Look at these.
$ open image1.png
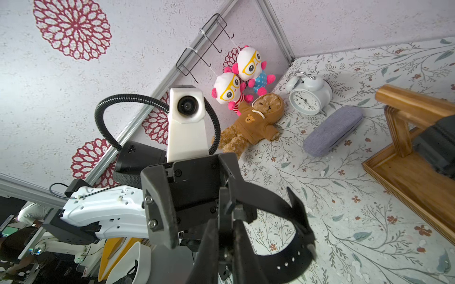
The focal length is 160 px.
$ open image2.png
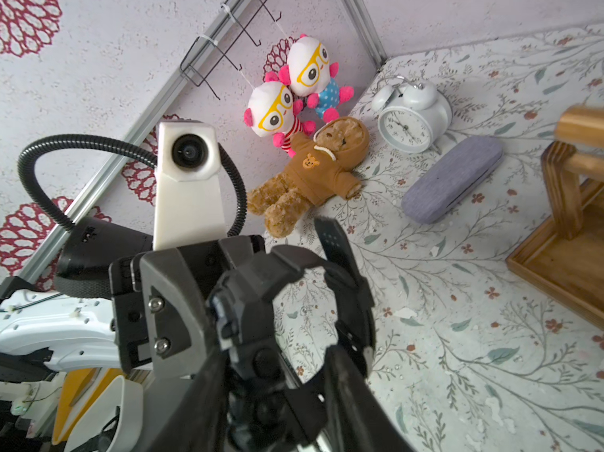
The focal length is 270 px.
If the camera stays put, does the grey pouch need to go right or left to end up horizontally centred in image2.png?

left

